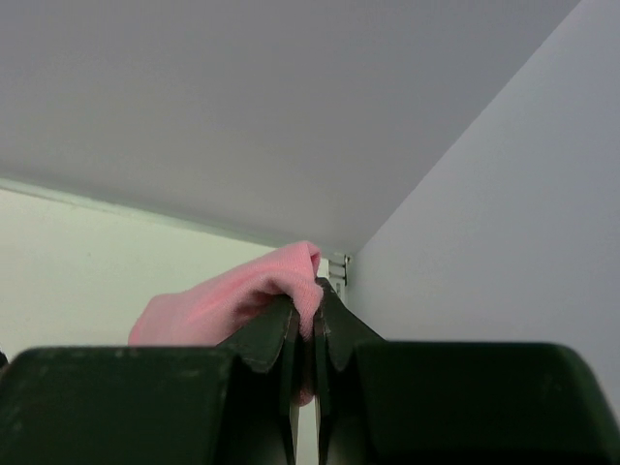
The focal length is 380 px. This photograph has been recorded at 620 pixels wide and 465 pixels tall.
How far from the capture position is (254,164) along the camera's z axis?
2.109ft

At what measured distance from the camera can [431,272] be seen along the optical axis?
1.905 feet

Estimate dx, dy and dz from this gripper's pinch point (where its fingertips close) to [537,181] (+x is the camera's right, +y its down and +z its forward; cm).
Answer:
(26.7, -7.8, 28.9)

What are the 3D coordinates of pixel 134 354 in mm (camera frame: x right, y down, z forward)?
(-15, 11, 33)

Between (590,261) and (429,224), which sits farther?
(429,224)

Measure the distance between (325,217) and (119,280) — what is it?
1.256ft

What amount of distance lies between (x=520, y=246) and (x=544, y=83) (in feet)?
0.664

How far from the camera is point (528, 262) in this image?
0.424 m

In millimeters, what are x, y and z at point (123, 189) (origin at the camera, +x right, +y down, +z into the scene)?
(-335, -76, 694)

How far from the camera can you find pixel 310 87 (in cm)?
53.0

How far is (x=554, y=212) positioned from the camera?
408mm

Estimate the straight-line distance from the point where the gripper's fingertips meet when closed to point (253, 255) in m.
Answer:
0.617

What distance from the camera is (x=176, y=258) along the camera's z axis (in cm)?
69.7

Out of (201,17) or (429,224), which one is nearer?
(201,17)

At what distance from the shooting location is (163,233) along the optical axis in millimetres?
717

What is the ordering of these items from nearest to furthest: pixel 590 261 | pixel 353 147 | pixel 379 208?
pixel 590 261, pixel 353 147, pixel 379 208

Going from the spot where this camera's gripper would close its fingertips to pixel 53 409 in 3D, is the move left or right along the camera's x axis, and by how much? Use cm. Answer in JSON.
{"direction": "left", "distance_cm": 2.0}

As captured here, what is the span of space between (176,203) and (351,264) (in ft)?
1.267

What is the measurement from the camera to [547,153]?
17.06 inches

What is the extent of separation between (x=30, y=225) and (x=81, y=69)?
11.60 inches

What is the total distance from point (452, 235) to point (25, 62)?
637 mm

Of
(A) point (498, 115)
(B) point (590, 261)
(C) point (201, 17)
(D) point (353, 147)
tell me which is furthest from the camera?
(D) point (353, 147)

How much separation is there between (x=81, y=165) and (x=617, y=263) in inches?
29.43

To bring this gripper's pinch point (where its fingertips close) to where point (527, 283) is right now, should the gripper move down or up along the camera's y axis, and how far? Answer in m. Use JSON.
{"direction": "down", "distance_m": 0.037}

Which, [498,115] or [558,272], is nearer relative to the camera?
[558,272]

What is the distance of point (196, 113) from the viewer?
56.7cm

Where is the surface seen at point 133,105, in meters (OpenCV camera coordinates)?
(-0.255, -0.185, 0.557)
